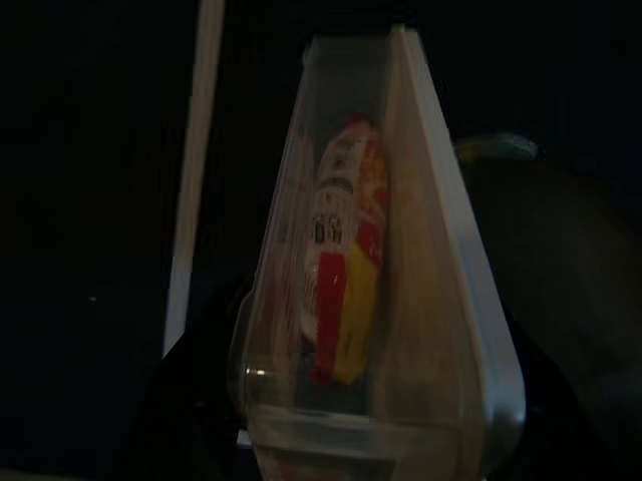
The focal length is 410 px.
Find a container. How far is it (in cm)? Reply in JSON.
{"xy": [437, 430], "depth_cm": 7.1}
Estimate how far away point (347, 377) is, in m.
0.09
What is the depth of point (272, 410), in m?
0.07
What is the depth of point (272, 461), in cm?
7.9
